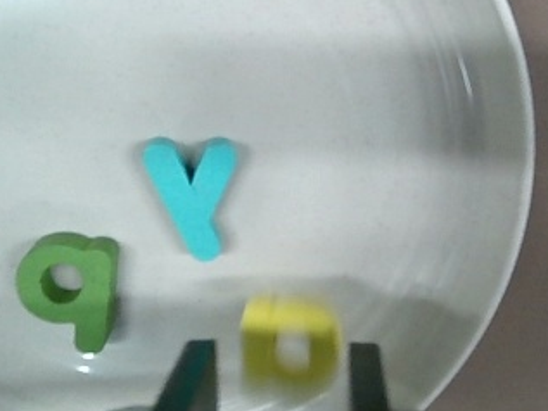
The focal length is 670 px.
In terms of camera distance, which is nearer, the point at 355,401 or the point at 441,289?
the point at 355,401

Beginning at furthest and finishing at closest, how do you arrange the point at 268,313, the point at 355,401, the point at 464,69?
1. the point at 268,313
2. the point at 464,69
3. the point at 355,401

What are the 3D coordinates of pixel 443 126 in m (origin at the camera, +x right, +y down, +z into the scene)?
(0.045, -0.021, 0.173)

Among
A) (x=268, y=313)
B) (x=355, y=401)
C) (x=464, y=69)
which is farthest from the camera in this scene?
(x=268, y=313)

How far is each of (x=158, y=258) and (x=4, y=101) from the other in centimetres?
5.7

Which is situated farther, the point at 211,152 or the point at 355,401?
the point at 211,152

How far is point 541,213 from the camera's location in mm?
197

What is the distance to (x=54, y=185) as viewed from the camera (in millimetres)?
181

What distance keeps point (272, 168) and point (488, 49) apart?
0.064 m

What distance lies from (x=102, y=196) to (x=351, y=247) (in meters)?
0.069

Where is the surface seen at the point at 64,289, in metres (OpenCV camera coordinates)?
(-0.057, 0.022, 0.190)

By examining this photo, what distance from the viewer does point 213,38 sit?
16.9 cm

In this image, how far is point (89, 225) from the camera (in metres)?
0.186

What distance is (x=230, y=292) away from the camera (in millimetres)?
195

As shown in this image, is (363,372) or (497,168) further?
(497,168)

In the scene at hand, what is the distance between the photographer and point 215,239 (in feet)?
0.596

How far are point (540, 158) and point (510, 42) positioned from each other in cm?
5.0

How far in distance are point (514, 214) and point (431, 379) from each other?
0.052 m

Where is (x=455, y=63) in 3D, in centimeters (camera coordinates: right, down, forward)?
(4.6, -3.6, 16.4)

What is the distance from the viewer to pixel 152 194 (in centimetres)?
18.4

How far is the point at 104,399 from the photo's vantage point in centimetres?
20.4

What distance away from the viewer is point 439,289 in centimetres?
18.6

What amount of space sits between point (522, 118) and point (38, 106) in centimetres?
12.2
